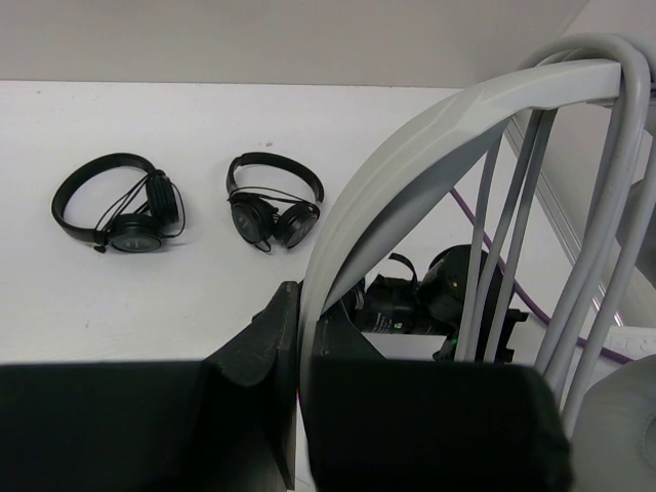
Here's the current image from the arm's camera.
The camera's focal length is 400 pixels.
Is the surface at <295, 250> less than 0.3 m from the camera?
No
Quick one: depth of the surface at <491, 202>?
0.774 m
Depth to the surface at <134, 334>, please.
0.515 m
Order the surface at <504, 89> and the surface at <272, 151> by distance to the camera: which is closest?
The surface at <504, 89>
